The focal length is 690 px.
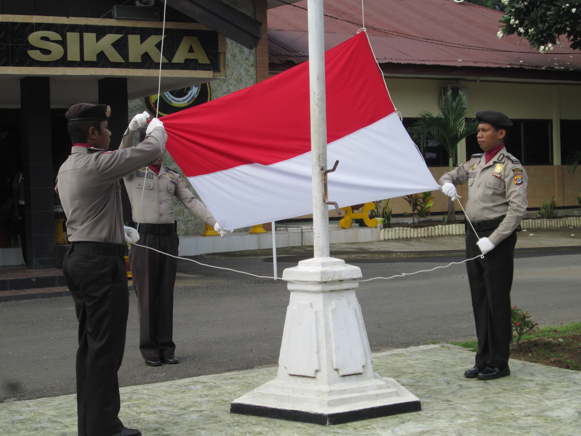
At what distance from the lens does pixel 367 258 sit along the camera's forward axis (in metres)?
14.1

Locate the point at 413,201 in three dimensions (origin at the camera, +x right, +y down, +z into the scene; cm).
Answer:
(335, -44, 1865)

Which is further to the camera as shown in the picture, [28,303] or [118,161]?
[28,303]

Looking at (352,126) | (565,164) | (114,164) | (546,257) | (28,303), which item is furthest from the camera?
(565,164)

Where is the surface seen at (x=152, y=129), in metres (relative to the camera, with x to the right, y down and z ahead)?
(-0.94, -0.60, 4.68)

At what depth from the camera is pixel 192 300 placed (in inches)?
387

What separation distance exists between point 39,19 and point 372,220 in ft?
31.0

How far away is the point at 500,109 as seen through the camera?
22.5 m

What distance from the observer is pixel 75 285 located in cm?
433

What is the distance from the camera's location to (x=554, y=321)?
7.98 meters

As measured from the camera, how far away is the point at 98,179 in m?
4.29

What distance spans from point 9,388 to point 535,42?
588 inches

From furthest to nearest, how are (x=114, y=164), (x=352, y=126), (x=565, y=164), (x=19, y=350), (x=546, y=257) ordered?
(x=565, y=164) → (x=546, y=257) → (x=19, y=350) → (x=352, y=126) → (x=114, y=164)

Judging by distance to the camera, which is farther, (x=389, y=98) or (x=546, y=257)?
(x=546, y=257)

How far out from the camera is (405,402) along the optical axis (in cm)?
462

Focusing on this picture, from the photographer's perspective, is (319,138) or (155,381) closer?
(319,138)

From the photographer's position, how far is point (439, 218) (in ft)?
68.4

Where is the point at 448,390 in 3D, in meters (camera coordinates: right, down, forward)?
(1.18, 1.29, 5.14)

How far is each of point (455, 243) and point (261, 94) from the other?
11564 mm

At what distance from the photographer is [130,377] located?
5951 mm

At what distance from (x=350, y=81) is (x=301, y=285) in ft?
6.79

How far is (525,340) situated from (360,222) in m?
11.4

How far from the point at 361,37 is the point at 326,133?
1.39m
